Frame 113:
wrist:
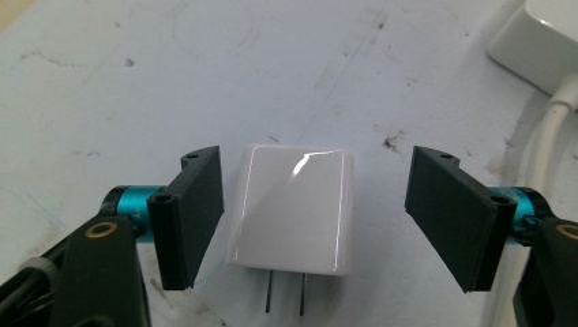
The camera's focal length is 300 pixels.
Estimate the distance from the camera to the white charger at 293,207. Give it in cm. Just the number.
11.2
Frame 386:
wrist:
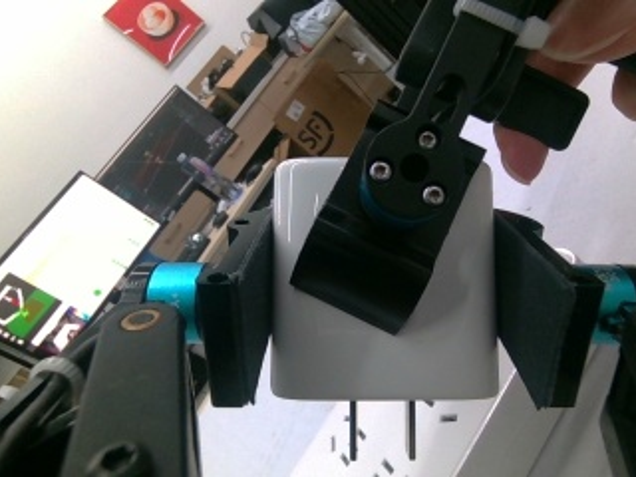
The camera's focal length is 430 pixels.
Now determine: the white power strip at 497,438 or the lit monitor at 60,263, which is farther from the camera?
lit monitor
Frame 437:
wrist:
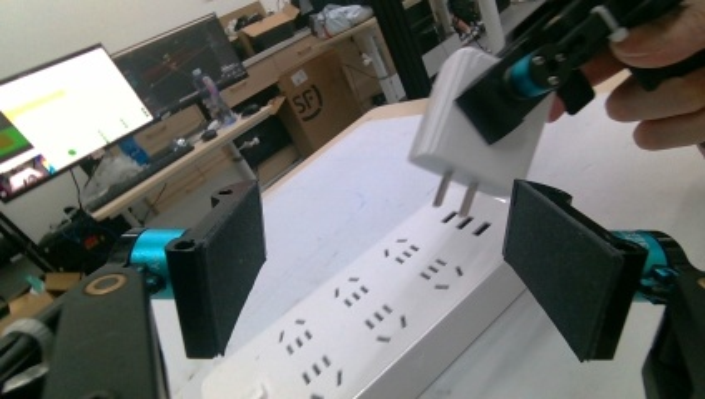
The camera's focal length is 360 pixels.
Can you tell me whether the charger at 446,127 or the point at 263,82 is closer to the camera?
charger at 446,127
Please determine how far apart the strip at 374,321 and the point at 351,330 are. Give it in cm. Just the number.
1.4
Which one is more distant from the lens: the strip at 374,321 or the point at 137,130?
point at 137,130
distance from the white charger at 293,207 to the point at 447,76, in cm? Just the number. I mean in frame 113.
11.6
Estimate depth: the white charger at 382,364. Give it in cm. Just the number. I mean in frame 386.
8.7
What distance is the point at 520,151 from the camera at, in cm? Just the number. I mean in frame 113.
14.3
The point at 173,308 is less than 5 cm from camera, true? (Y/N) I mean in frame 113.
N.
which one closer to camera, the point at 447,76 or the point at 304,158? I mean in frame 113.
point at 304,158
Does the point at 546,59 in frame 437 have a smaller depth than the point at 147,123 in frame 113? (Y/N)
Y.
